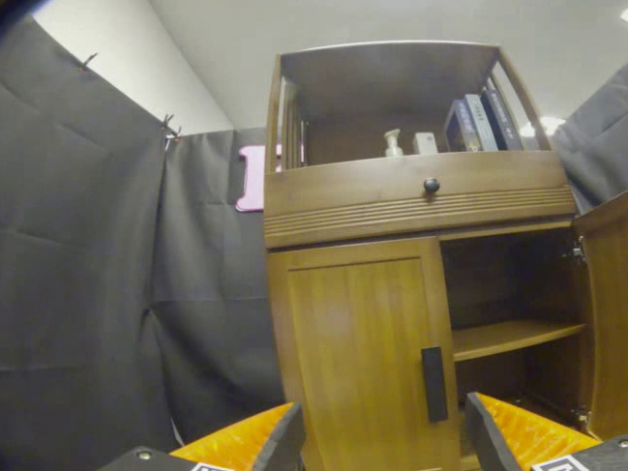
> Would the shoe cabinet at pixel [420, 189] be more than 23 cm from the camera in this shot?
yes
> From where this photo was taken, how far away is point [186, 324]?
99.4 cm
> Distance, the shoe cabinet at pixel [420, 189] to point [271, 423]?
47.0 cm
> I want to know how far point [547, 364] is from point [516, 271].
31.5 cm
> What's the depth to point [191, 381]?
92.3 cm
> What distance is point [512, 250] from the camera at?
73.5 cm
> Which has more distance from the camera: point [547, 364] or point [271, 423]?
point [547, 364]
